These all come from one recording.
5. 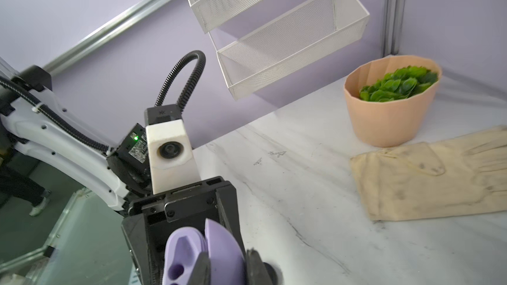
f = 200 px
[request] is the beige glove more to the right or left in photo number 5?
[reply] right
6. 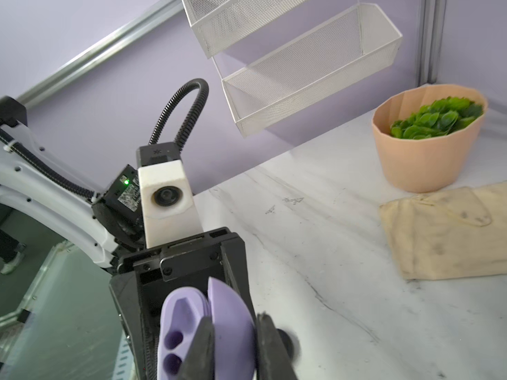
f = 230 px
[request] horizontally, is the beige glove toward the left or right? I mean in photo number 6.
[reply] right
